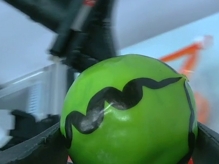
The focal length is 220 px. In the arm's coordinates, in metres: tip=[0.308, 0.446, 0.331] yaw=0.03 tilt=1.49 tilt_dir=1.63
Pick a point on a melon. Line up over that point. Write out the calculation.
Melon: at (130, 116)
Going straight down, the gripper lands at: (130, 124)
Error right in the image ≈ 0.015 m
Error up in the image ≈ -0.019 m (measured parallel to the ground, though from here the point appears above the landing spot)
Image right, in the arm's axes = (cos(yaw), sin(yaw)) = (cos(0.03), sin(0.03)) = (1.000, 0.030)
Image up, in the arm's axes = (-sin(yaw), cos(yaw)) = (-0.030, 1.000)
Move = error right × image right + error up × image up = 0.015 × (1.000, 0.030) + (-0.019) × (-0.030, 1.000) = (0.016, -0.019) m
Target = tip + move = (0.308, 0.446) + (0.016, -0.019) = (0.324, 0.427) m
Length of the move = √(0.016² + (-0.019)²) = 0.025 m
Already lined up (within 0.02 m)? 0.025 ≥ 0.02, so no
